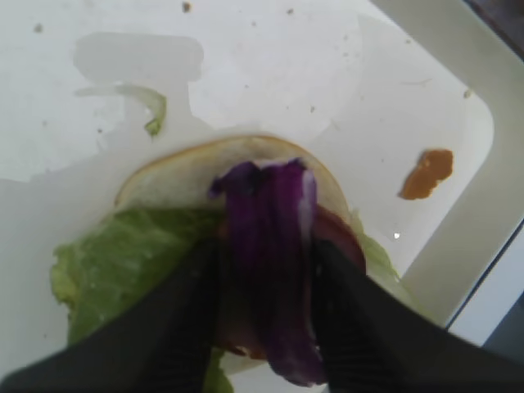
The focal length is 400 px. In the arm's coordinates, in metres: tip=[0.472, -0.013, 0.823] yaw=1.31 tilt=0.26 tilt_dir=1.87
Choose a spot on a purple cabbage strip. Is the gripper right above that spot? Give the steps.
Purple cabbage strip: pixel (270, 246)
Where the gripper would land: (266, 270)
Offset right in the image: about -0.001 m
Offset up in the image: about 0.013 m
Image right, in the arm's axes = (cos(yaw), sin(yaw)) = (cos(1.31), sin(1.31)) = (0.258, 0.966)
Image up, in the arm's axes = (-sin(yaw), cos(yaw)) = (-0.966, 0.258)
Move = offset right * image right + offset up * image up = -0.001 * (0.258, 0.966) + 0.013 * (-0.966, 0.258) = (-0.013, 0.002) m
Goal = tip + move = (0.472, -0.013) + (-0.013, 0.002) = (0.459, -0.011) m
Length of the move = sqrt((-0.013)^2 + 0.002^2) = 0.013 m
Lined up (within 0.02 m)? 0.013 < 0.02, so yes
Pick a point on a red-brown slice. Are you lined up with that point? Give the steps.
Red-brown slice: pixel (341, 237)
Where the gripper would land: (266, 270)
Offset right in the image: about 0.023 m
Offset up in the image: about 0.009 m
Image right, in the arm's axes = (cos(yaw), sin(yaw)) = (cos(1.31), sin(1.31)) = (0.258, 0.966)
Image up, in the arm's axes = (-sin(yaw), cos(yaw)) = (-0.966, 0.258)
Move = offset right * image right + offset up * image up = 0.023 * (0.258, 0.966) + 0.009 * (-0.966, 0.258) = (-0.003, 0.025) m
Goal = tip + move = (0.472, -0.013) + (-0.003, 0.025) = (0.469, 0.012) m
Length of the move = sqrt((-0.003)^2 + 0.025^2) = 0.025 m
Lined up (within 0.02 m)? 0.025 >= 0.02, so no
